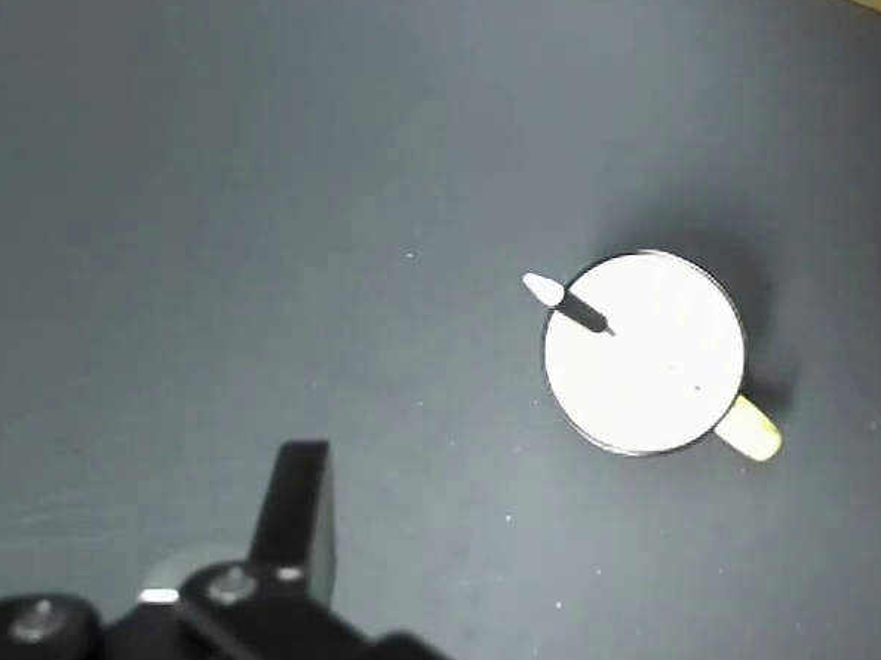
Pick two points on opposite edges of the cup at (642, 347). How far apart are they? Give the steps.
Real size ≈ 9.5 cm
Edge pixels: (612, 257), (677, 448)
Apparent size = √((677 − 612)² + (448 − 257)²) = 202 px
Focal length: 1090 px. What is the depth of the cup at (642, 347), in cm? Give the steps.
Distance = focal length × real size ÷ apparent size = 1090 × 9.5 ÷ 202 = 51.3 cm
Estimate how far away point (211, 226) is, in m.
0.65
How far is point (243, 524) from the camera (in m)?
0.67
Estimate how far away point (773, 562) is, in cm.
59.2
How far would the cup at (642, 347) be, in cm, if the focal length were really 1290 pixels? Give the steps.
Distance = focal length × real size ÷ apparent size = 1290 × 9.5 ÷ 202 = 60.7 cm
